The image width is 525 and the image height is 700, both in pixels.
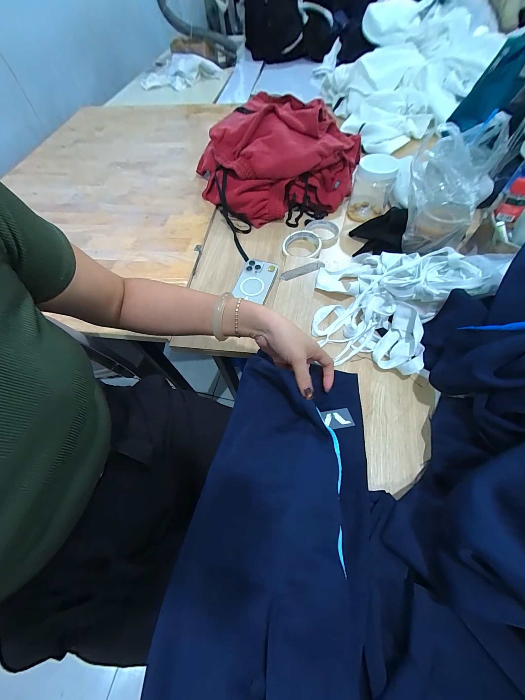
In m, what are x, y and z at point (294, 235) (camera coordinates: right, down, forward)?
(0.080, -0.289, 0.634)

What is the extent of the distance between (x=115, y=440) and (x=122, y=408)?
0.208 ft

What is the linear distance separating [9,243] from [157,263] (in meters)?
0.46

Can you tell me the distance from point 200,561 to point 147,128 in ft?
4.69

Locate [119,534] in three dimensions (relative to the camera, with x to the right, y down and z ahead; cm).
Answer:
(-16.3, 21.0, 28.7)

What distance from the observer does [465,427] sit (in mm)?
323

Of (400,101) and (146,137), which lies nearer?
(400,101)

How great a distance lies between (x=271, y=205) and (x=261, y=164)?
9.1 cm

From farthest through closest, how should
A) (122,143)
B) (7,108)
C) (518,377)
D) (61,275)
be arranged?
(7,108) > (122,143) > (518,377) > (61,275)

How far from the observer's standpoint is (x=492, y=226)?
506mm

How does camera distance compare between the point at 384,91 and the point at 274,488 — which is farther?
the point at 384,91

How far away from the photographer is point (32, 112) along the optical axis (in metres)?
1.29

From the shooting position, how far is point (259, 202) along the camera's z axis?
0.65 meters

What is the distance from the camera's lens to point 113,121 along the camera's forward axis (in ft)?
3.43

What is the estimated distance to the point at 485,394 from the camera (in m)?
0.30

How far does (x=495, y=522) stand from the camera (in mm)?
201

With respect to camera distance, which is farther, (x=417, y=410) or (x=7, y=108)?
(x=7, y=108)

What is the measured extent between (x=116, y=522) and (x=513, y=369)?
1.569 feet

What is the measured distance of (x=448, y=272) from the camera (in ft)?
1.44

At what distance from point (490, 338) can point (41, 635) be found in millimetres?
605

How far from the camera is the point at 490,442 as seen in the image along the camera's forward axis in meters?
0.29

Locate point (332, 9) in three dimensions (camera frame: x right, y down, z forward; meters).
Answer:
(0.319, -1.565, 1.157)

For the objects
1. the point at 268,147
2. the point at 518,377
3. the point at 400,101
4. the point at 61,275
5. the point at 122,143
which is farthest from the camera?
the point at 122,143
